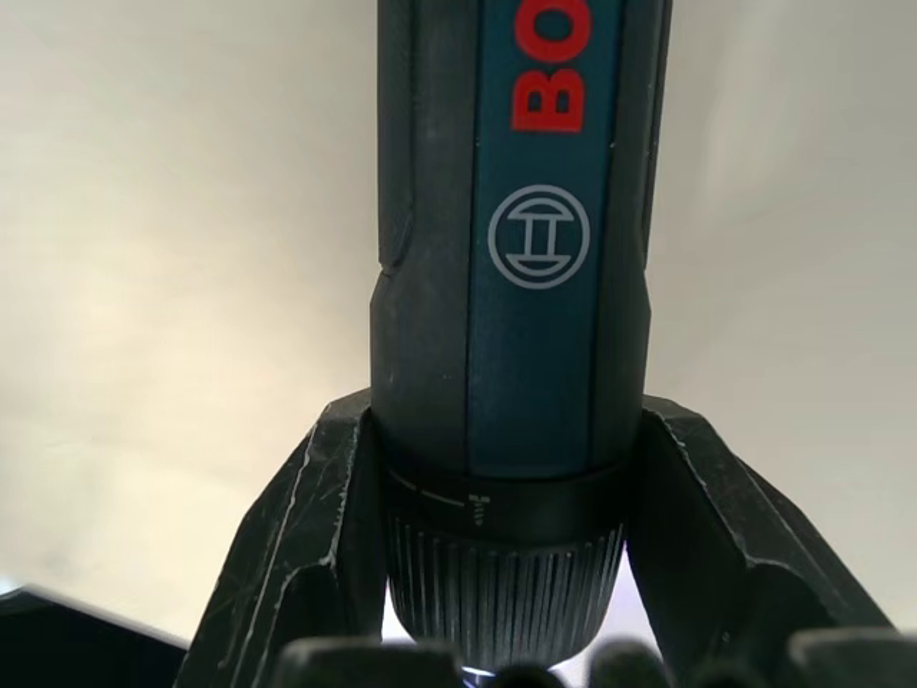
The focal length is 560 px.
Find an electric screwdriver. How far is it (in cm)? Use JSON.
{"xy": [520, 106], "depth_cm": 6.0}
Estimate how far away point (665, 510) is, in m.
0.072
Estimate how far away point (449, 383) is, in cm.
6.8
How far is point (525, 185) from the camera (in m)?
0.062
